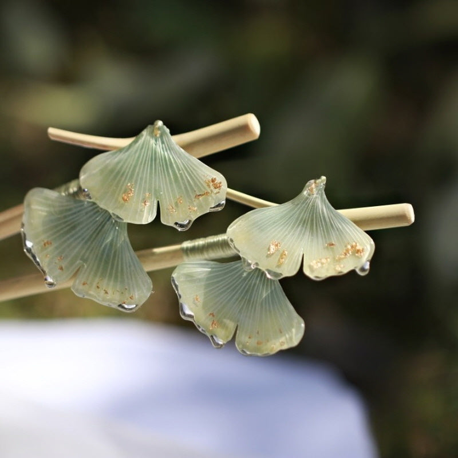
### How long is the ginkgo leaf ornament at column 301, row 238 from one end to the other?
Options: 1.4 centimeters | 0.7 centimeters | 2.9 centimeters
2.9 centimeters

